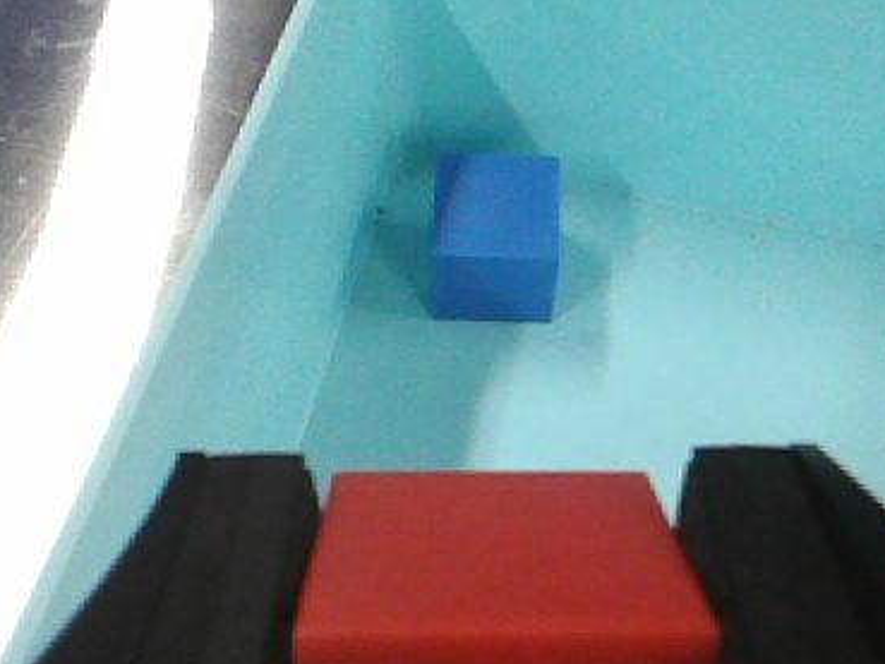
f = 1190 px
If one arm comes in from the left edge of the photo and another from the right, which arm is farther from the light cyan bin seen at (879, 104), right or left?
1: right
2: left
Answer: 2
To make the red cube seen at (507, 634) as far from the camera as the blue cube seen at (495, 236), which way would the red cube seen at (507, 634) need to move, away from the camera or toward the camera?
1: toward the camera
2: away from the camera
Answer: 2
